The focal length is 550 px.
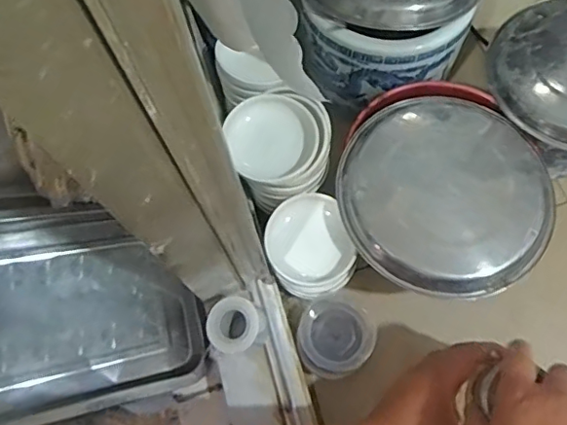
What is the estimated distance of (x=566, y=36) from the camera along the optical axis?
1.815ft

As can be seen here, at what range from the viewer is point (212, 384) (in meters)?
0.596

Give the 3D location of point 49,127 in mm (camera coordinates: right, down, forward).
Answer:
(-93, -35, 220)

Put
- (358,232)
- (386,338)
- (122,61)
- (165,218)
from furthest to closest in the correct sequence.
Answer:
1. (386,338)
2. (358,232)
3. (165,218)
4. (122,61)

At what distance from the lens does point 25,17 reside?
16.4 cm

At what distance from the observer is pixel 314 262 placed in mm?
565

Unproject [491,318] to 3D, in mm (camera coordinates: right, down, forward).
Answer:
(233, 114, 633)

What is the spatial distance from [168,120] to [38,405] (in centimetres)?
40.4

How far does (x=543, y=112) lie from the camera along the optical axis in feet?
1.813

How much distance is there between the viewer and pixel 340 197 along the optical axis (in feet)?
1.772

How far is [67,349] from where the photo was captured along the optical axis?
22.27 inches

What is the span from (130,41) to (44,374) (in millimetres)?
447

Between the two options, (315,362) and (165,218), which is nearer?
(165,218)

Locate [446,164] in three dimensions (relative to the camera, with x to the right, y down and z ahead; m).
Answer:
(0.160, -0.049, 0.532)

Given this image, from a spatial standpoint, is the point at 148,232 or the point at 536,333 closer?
the point at 148,232

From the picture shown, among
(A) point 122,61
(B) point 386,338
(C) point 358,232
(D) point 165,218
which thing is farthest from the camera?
(B) point 386,338

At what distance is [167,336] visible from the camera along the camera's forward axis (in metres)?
0.608

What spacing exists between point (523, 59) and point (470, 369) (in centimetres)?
31.7

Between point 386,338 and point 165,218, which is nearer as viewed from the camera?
point 165,218

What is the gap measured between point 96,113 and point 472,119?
16.45 inches

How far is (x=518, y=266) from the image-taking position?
50.3 cm

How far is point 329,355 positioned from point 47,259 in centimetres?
29.6

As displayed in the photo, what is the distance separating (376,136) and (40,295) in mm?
366
